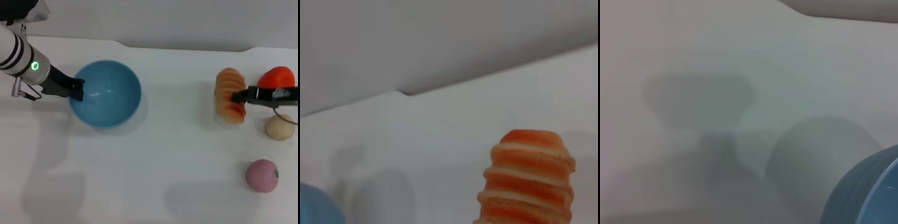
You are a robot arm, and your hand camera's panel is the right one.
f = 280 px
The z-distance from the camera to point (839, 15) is 0.375 m.
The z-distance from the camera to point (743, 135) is 0.274 m.
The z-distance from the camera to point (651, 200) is 0.236 m.
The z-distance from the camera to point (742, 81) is 0.294 m.
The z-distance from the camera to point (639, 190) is 0.236 m.
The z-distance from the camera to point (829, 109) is 0.306 m.
